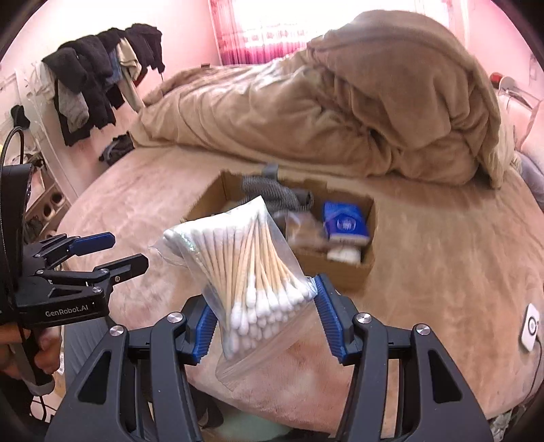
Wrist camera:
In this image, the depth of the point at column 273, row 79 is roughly 41.9 centimeters.
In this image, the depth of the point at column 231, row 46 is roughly 209.2 centimeters.
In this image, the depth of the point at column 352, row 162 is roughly 42.0 centimeters.
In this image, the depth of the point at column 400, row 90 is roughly 23.4 centimeters.
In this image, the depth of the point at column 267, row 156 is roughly 47.4 centimeters.
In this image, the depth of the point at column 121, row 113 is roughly 137.9 centimeters.
